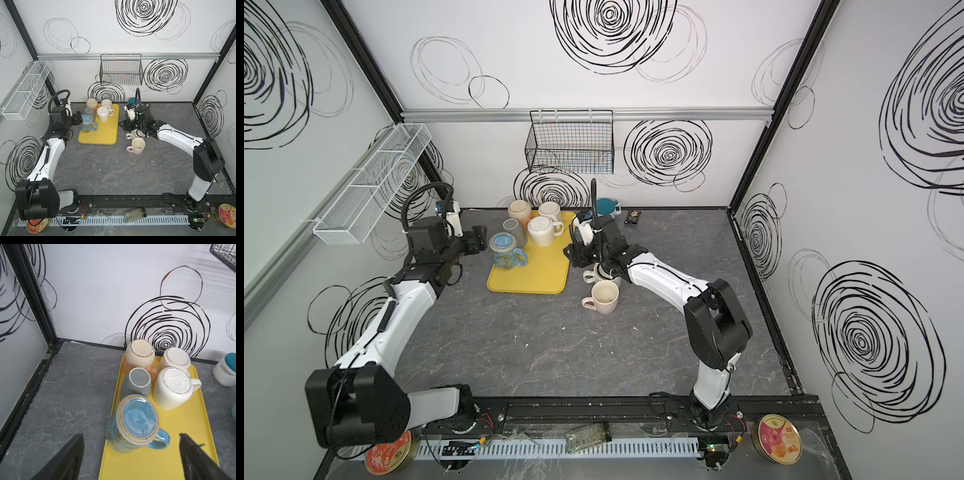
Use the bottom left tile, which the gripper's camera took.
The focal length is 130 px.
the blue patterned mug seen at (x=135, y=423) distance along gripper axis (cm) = 9.9
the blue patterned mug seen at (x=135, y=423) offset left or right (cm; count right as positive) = 0.9
